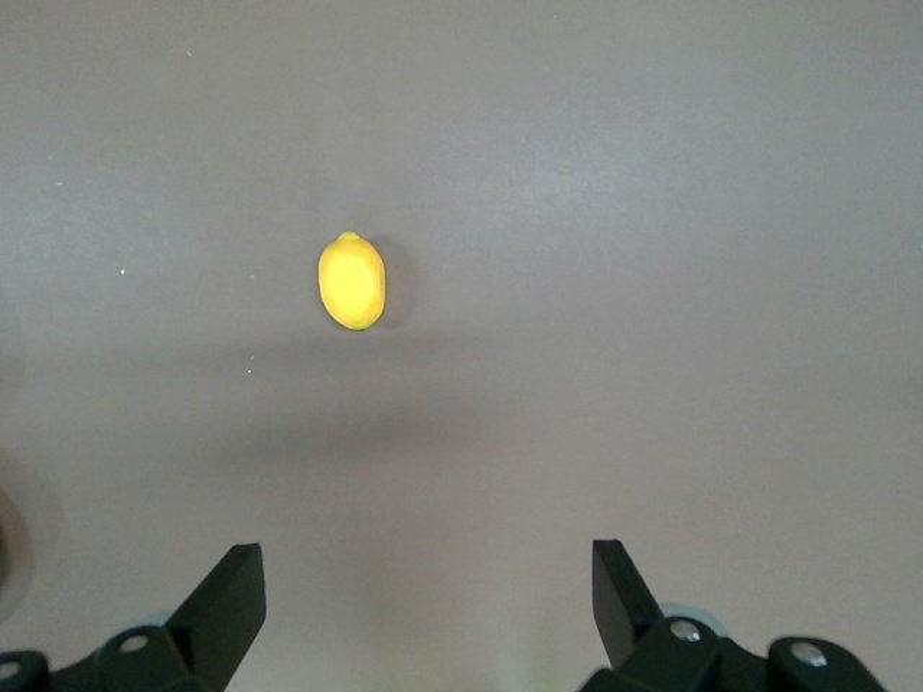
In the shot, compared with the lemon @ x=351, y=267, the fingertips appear lower.
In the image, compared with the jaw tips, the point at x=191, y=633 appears lower.
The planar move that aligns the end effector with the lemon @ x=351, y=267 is 3 inches to the left and 4 inches up.
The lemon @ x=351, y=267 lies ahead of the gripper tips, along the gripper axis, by 14 inches.
